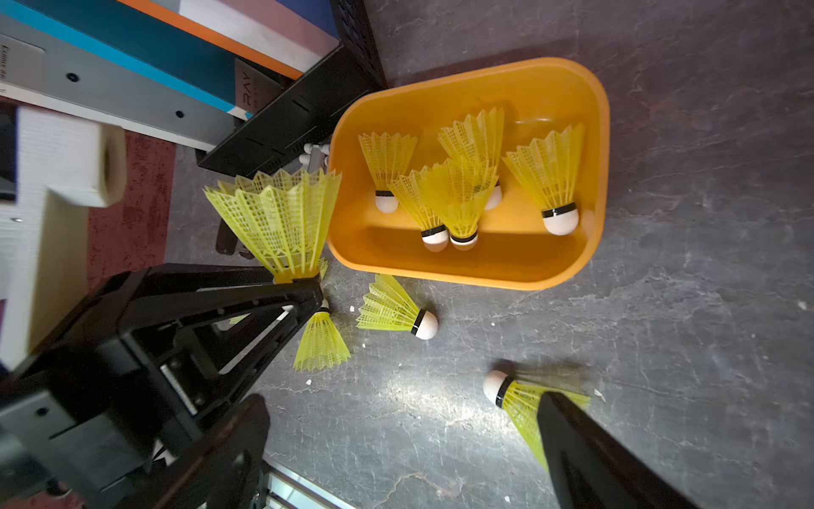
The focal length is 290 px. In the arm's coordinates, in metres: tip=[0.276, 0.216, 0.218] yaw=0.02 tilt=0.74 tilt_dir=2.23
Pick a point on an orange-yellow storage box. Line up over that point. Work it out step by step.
Orange-yellow storage box: at (461, 275)
Spot straight below the gripper: (504, 327)
Offset right in the image ≈ -0.022 m
Offset up in the image ≈ 0.045 m
Image right, in the arm's axes = (cos(yaw), sin(yaw)) = (cos(0.02), sin(0.02)) = (1.000, 0.020)
Image up, in the arm's axes = (-sin(yaw), cos(yaw)) = (-0.020, 1.000)
Move = offset right * image right + offset up * image up = -0.022 * (1.000, 0.020) + 0.045 * (-0.020, 1.000) = (-0.023, 0.045) m
New position = tip + move = (0.276, 0.216) + (-0.023, 0.045) = (0.253, 0.261) m
Length of the move = sqrt((-0.023)^2 + 0.045^2) = 0.051 m
Lined up already (within 0.02 m)? 0.051 >= 0.02, so no
